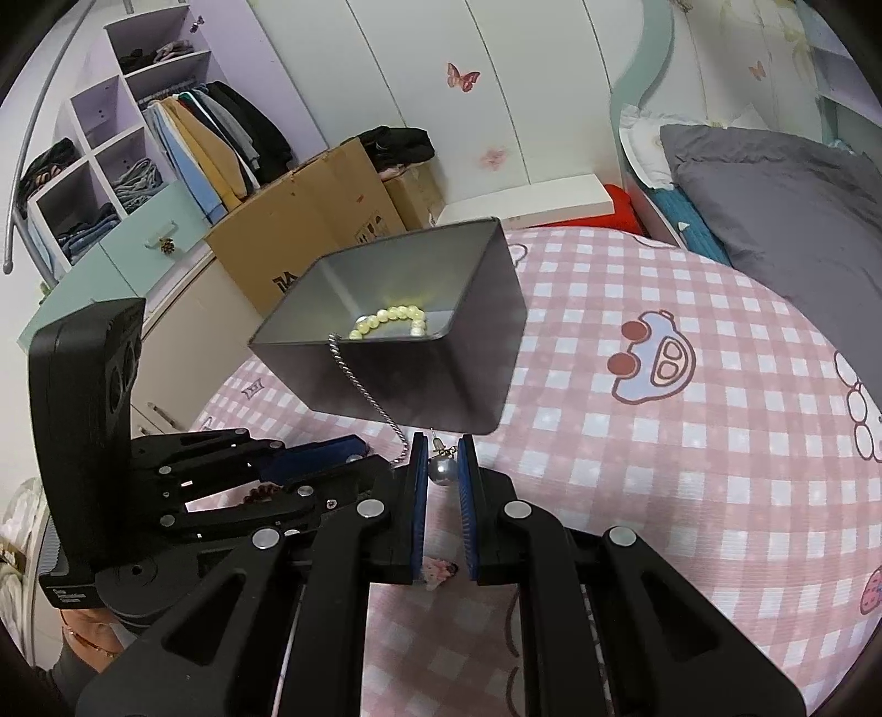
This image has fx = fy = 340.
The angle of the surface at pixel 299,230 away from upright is 3°.
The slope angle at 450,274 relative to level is 90°.
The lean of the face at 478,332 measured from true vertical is 1°.
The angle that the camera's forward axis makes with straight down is 48°.
